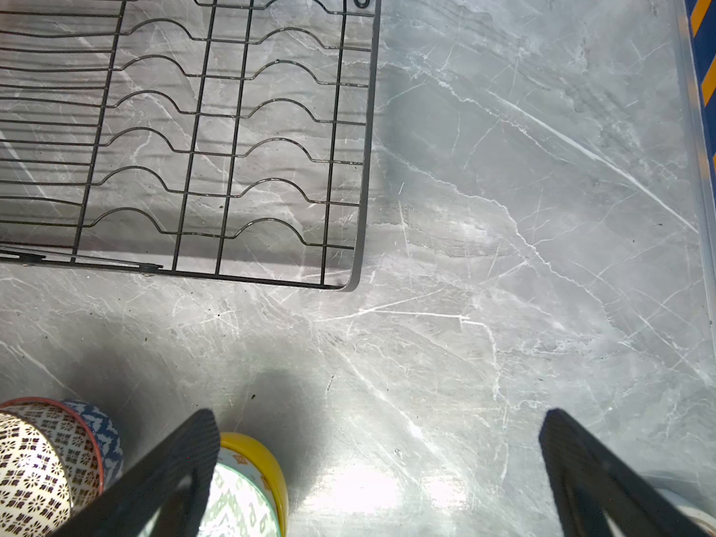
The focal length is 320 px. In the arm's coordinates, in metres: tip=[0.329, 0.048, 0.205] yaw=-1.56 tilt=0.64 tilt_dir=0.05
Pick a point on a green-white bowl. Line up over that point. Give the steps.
Green-white bowl: at (240, 505)
Spot straight below the gripper: (387, 342)
Offset right in the image ≈ -0.109 m
Offset up in the image ≈ -0.106 m
Image right, in the arm's axes = (cos(yaw), sin(yaw)) = (cos(-1.56), sin(-1.56)) = (0.011, -1.000)
Image up, in the arm's axes = (-sin(yaw), cos(yaw)) = (1.000, 0.011)
Move = offset right × image right + offset up × image up = -0.109 × (0.011, -1.000) + (-0.106) × (1.000, 0.011) = (-0.107, 0.108) m
Goal = tip + move = (0.329, 0.048) + (-0.107, 0.108) = (0.222, 0.156) m
Distance to move = √((-0.107)² + 0.108²) = 0.152 m
Already lined up (within 0.02 m)? 0.152 ≥ 0.02, so no
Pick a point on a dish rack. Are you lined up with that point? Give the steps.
Dish rack: at (367, 140)
Spot straight below the gripper: (387, 342)
Offset right in the image ≈ -0.017 m
Offset up in the image ≈ 0.176 m
Image right, in the arm's axes = (cos(yaw), sin(yaw)) = (cos(-1.56), sin(-1.56)) = (0.011, -1.000)
Image up, in the arm's axes = (-sin(yaw), cos(yaw)) = (1.000, 0.011)
Move = offset right × image right + offset up × image up = -0.017 × (0.011, -1.000) + 0.176 × (1.000, 0.011) = (0.176, 0.019) m
Goal = tip + move = (0.329, 0.048) + (0.176, 0.019) = (0.505, 0.067) m
Distance to move = √(0.176² + 0.019²) = 0.177 m
Lined up (within 0.02 m)? 0.177 ≥ 0.02, so no
